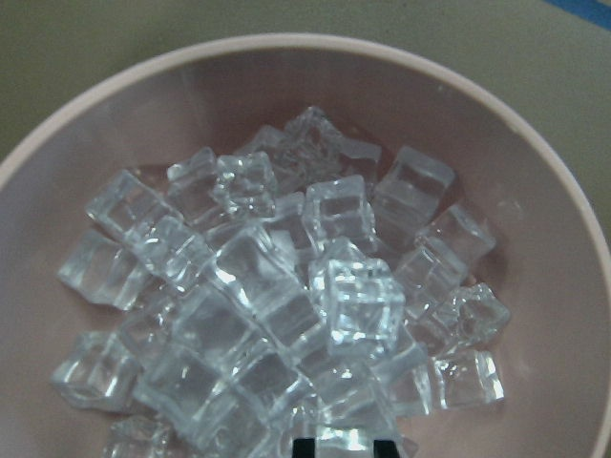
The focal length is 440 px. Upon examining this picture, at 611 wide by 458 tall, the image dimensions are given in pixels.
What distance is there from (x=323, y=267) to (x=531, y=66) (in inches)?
5.91

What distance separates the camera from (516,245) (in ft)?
0.525

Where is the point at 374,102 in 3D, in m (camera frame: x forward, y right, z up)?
(0.142, 0.022, 0.040)

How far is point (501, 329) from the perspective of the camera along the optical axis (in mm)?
179

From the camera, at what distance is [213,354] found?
157mm

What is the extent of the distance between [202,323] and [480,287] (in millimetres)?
110

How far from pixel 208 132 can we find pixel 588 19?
0.192 m

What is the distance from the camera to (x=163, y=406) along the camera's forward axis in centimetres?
15.3

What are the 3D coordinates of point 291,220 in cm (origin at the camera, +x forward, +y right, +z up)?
(16.1, -0.5, 0.2)

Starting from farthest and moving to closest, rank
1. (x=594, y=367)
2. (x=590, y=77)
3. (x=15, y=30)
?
(x=590, y=77) > (x=15, y=30) > (x=594, y=367)

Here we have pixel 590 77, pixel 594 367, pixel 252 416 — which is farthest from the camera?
pixel 590 77

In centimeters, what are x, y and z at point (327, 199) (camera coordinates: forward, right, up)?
(16.1, 0.8, 1.0)

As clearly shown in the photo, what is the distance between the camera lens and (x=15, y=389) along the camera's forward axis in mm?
148

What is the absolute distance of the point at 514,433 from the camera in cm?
16.9

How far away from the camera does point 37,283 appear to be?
0.150 m

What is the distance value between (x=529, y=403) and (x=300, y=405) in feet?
0.283

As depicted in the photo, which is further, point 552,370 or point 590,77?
point 590,77

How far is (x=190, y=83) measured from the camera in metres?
0.120

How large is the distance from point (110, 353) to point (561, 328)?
0.163 meters

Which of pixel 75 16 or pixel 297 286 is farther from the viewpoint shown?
pixel 75 16

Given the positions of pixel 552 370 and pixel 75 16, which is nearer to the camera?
pixel 552 370

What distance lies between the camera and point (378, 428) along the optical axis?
0.157 m

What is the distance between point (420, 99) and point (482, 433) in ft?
0.452
